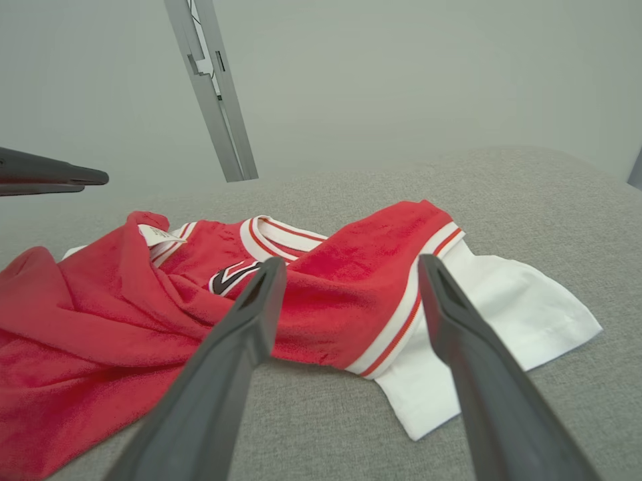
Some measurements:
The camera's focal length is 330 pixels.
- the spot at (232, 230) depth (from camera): 311 millimetres
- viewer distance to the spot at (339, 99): 672 millimetres
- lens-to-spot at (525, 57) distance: 633 millimetres
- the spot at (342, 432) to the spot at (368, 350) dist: 44 millimetres
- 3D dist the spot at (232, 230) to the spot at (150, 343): 132 millimetres
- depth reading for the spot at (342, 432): 172 millimetres
